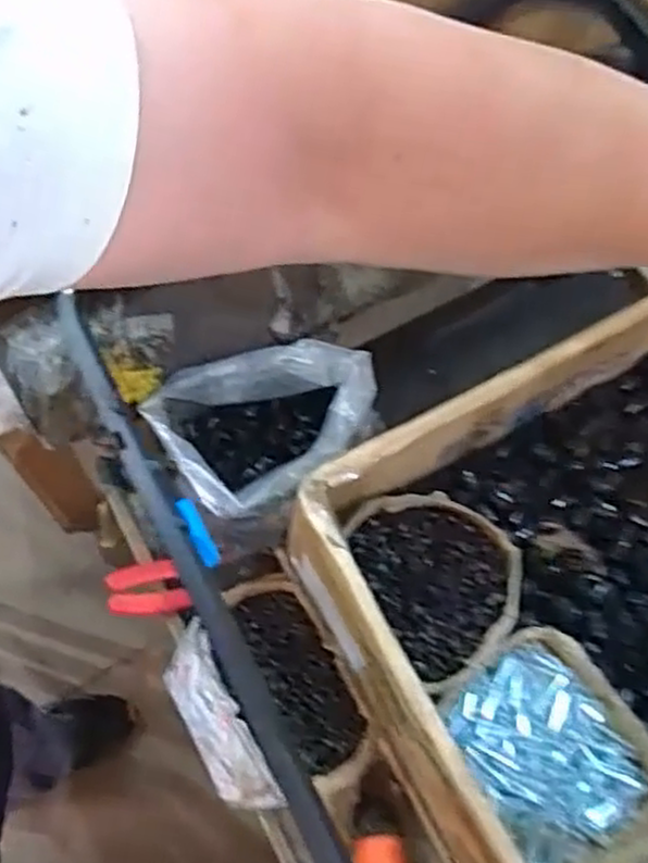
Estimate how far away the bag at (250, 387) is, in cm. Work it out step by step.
Edge pixels: (181, 477), (368, 353)
Physical span: about 19.8 cm
Span in the image = sqrt((368 - 181)^2 + (477 - 353)^2) = 224 px
Focal length: about 790 px
Depth = focal length * physical span / span in the image = 790 * 19.8 / 224 = 69.8 cm
